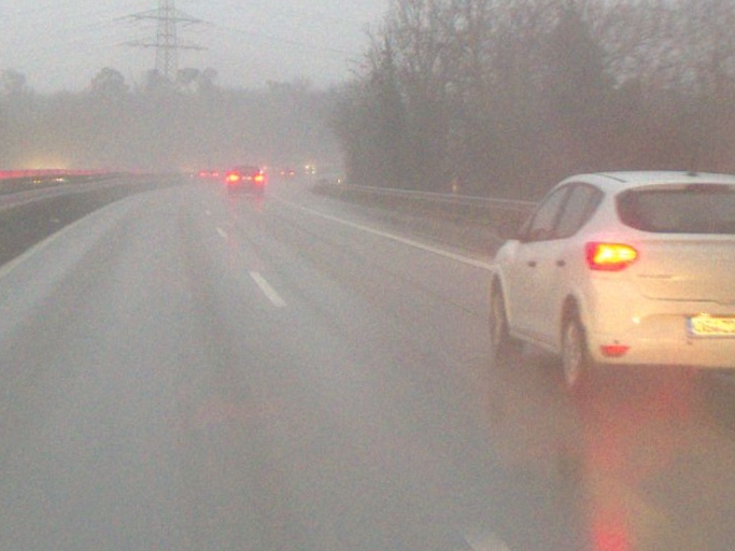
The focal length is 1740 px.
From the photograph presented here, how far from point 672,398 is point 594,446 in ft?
1.83

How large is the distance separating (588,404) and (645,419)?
34cm

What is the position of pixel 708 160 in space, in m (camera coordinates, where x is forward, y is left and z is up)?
(10.50, -2.00, 0.65)

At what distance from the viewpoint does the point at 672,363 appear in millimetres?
10328

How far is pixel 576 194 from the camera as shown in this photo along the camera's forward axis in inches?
406

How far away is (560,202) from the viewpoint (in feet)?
35.2

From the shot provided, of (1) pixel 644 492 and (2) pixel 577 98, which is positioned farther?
(2) pixel 577 98

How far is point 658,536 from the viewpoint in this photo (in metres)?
10.3

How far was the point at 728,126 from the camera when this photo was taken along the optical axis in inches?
410

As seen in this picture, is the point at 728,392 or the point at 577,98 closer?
the point at 728,392

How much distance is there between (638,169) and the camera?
11154 millimetres

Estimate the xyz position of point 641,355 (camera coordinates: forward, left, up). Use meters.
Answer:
(10.45, -1.60, -0.44)

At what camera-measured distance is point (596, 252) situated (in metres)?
11.7

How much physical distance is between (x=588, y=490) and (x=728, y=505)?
2.58 feet

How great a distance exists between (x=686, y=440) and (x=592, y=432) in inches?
21.8

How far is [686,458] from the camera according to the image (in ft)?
33.7

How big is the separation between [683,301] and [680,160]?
2.64 ft

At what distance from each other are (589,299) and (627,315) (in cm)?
27

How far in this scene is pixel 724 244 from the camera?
10.3m

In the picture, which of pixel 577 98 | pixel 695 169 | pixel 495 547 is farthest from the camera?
pixel 577 98

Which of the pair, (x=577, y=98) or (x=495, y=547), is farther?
(x=577, y=98)

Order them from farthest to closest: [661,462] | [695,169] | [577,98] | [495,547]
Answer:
[577,98]
[695,169]
[661,462]
[495,547]

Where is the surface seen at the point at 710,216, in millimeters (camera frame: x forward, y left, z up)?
(10352, -1988, 331)
